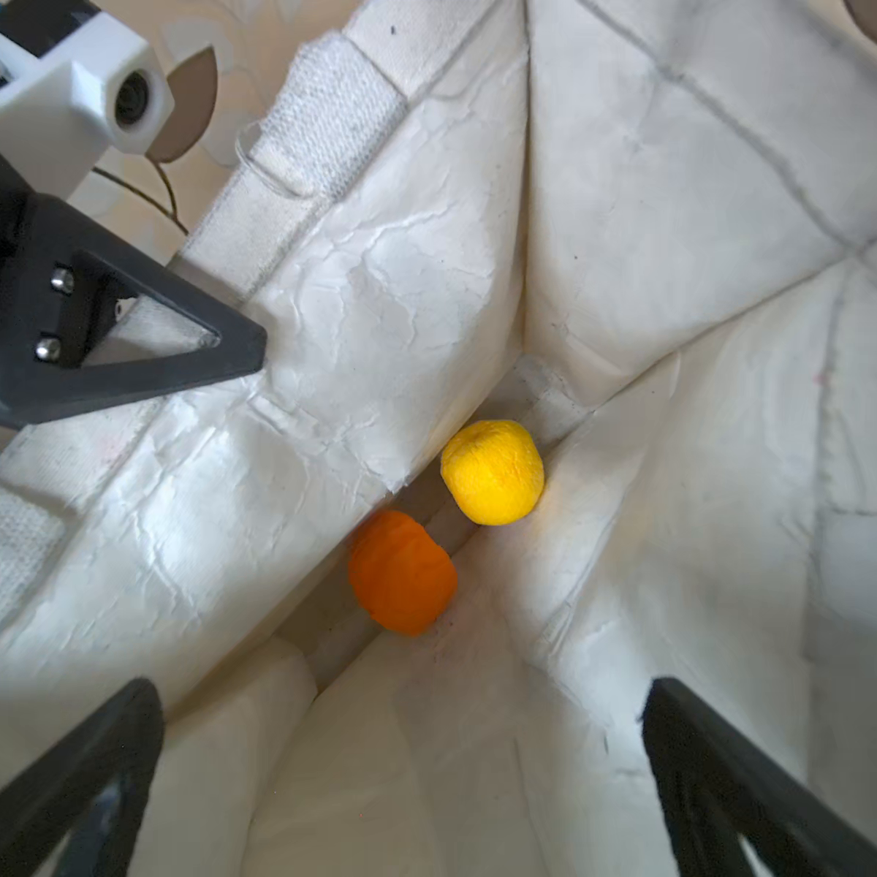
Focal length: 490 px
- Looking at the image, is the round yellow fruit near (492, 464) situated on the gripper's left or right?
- It's right for the round yellow fruit near (492, 464).
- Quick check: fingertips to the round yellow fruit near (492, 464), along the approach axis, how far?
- 201 mm along the approach axis.
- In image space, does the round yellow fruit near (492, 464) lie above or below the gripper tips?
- The round yellow fruit near (492, 464) appears above the gripper tips in the shot.
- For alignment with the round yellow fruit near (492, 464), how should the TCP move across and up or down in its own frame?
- You'd move 58 mm to the right and 70 mm down.
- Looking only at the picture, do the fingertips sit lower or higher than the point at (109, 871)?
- In the picture, the fingertips appear higher than the point at (109, 871).
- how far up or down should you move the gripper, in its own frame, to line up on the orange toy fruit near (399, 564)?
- The gripper's vertical error to the orange toy fruit near (399, 564), expressed in its own frame, is 116 mm down.
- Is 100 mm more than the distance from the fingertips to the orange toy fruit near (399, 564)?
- No.
